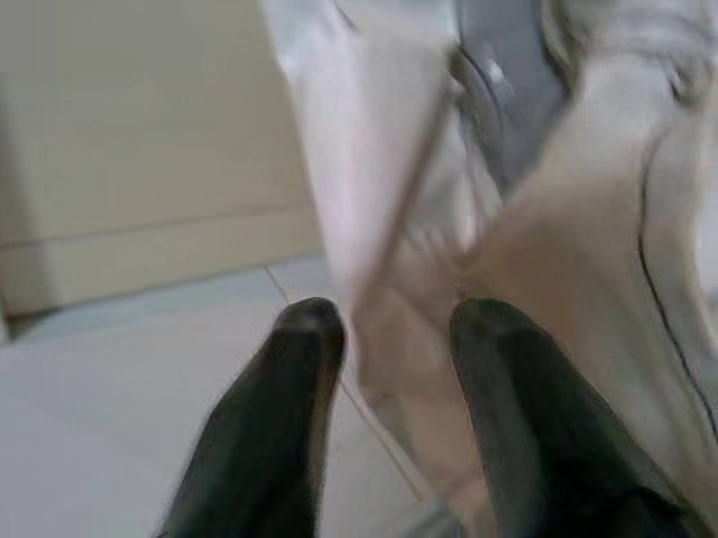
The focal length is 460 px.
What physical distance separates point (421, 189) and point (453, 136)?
1.22 inches

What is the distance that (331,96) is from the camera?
15.9 cm

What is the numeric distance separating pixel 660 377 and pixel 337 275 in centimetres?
9.5

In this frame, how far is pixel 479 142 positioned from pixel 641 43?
0.274 ft

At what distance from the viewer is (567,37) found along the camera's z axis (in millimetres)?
147

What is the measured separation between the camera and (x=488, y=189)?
181mm

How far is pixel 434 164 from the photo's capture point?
177mm

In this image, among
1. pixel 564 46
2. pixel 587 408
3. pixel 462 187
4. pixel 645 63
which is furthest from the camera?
pixel 462 187

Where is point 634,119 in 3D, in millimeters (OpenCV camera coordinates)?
(62, -34, 101)

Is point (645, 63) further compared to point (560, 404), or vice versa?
point (645, 63)

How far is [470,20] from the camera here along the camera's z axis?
18.6 cm

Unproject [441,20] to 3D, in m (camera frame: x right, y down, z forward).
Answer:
(0.032, -0.100, 0.181)

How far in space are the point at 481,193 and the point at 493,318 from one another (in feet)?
0.353

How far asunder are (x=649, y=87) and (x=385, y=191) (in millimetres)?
81

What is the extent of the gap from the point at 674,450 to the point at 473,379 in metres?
0.040

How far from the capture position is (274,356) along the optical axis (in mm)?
72

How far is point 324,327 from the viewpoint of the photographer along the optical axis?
84 millimetres

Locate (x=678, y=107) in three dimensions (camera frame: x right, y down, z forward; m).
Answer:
(0.070, -0.036, 0.099)

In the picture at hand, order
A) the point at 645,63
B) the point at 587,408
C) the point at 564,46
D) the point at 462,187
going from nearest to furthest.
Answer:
1. the point at 587,408
2. the point at 645,63
3. the point at 564,46
4. the point at 462,187

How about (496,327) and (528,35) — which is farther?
(528,35)

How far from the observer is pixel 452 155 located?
183mm

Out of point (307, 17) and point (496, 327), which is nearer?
point (496, 327)

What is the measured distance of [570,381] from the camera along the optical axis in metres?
0.065
